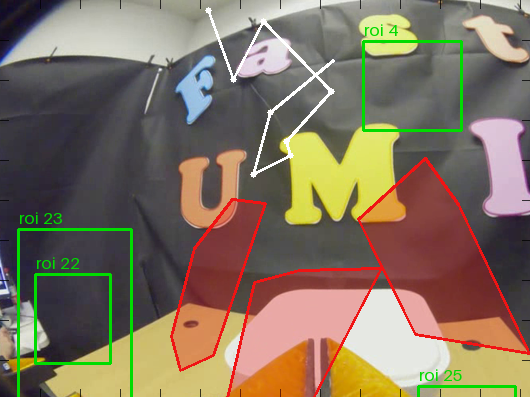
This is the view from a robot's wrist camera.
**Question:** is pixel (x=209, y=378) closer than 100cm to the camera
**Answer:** Yes

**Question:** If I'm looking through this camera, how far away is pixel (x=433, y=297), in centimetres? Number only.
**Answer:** 53.1

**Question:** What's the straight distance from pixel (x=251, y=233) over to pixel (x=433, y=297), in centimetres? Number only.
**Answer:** 60.0

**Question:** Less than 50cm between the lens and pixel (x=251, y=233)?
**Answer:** No

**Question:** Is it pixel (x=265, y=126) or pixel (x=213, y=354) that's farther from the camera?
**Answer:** pixel (x=265, y=126)

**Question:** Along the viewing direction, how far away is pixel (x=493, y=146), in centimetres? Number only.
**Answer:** 43.9

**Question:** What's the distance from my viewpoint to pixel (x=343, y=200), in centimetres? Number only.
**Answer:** 67.0

